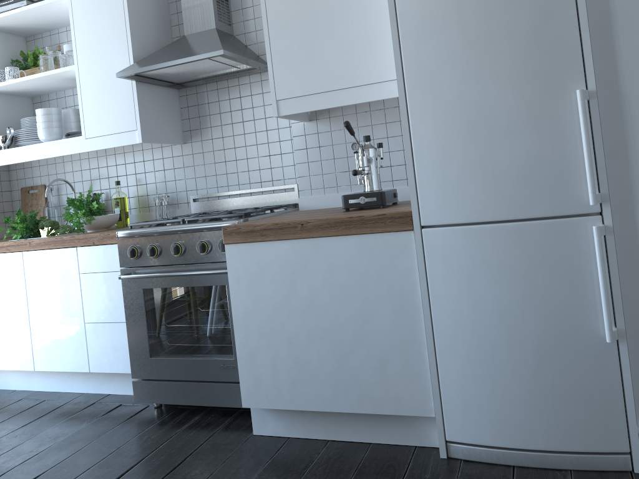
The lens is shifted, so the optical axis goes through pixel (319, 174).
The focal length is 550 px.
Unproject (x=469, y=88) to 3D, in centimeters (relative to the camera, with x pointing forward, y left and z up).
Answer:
(185, -50, 29)

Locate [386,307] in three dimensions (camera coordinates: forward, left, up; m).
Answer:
(2.00, -0.24, -0.48)

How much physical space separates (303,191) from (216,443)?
1226 mm

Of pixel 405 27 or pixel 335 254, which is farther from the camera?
pixel 335 254

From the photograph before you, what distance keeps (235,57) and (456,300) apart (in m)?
1.55

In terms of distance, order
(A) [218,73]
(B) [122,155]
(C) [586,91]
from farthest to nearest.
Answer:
(B) [122,155] > (A) [218,73] > (C) [586,91]

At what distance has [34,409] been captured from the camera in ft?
9.44

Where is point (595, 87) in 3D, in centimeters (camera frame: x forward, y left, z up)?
(173, -87, 27)

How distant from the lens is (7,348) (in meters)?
3.15

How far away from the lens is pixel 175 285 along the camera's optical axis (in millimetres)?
2545

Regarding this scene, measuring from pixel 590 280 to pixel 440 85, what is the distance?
79 cm

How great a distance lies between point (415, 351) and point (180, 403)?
4.03ft

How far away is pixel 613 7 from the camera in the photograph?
1.77m

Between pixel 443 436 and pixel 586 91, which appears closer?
pixel 586 91

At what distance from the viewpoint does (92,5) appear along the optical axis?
3.03 m

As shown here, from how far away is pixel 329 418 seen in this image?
2.16m

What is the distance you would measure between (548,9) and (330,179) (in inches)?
53.5

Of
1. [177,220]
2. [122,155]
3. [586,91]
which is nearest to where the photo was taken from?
[586,91]

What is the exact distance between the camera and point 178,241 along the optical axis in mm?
2532

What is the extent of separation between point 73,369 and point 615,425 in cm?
260

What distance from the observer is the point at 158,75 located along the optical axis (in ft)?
9.80

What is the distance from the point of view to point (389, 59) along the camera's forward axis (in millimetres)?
2288

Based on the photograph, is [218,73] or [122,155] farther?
[122,155]
